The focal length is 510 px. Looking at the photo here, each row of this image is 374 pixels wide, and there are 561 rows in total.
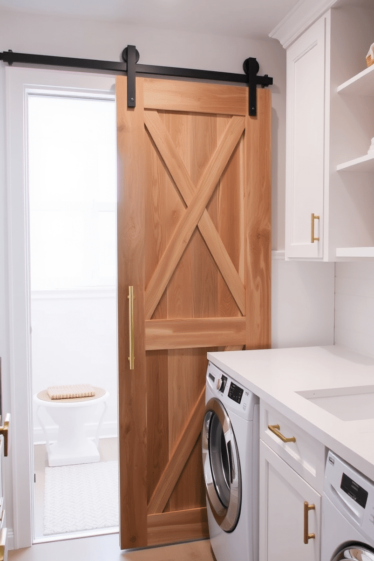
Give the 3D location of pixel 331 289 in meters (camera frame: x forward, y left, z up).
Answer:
(2.70, -0.77, -0.05)

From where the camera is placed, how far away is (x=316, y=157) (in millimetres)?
2148

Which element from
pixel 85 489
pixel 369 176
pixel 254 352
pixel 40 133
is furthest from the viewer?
pixel 40 133

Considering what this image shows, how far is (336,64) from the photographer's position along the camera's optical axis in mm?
2045

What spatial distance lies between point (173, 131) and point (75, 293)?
185 centimetres

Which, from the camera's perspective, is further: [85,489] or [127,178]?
[85,489]

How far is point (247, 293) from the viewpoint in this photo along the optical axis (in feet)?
8.44

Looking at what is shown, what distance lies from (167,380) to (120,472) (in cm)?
50

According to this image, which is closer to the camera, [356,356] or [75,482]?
[356,356]

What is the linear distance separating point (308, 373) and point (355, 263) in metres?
0.75

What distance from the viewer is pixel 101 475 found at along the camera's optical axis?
11.1 ft

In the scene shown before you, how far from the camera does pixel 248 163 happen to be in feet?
8.35

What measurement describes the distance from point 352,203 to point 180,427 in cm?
136

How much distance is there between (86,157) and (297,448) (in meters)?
3.10

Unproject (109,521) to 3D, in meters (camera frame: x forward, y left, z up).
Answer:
(2.74, 0.43, -1.32)

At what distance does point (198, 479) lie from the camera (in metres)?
2.56

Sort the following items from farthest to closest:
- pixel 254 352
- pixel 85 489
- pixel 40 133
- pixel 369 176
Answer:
pixel 40 133 > pixel 85 489 > pixel 254 352 > pixel 369 176

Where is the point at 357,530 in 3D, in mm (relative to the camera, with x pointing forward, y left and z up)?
(1139, -392, -573)

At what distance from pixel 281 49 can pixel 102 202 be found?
1878 millimetres

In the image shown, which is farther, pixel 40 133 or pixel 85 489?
pixel 40 133

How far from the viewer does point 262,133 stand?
8.42 ft

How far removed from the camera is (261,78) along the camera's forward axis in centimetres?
259

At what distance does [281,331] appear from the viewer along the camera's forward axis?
8.70 feet
